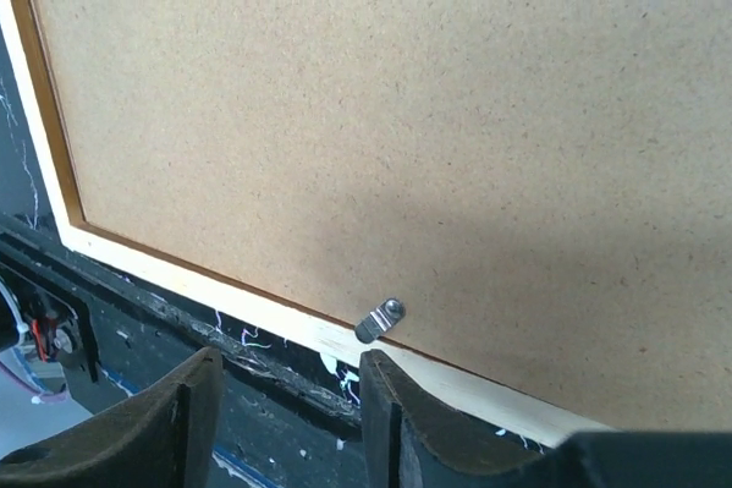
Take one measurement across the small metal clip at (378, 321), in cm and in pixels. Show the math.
Actual size ≈ 1.9 cm
Endpoints: (357, 338), (402, 304)
Apparent size = √((402 − 357)² + (338 − 304)²) = 56 px
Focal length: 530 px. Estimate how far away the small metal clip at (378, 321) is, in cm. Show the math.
Distance = focal length × actual size / apparent size = 530 × 1.9 / 56 = 18.0 cm
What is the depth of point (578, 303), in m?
0.132
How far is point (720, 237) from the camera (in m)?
0.108
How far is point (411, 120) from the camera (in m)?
0.145
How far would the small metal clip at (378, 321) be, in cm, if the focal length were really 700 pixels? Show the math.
Distance = focal length × actual size / apparent size = 700 × 1.9 / 56 = 23.8 cm
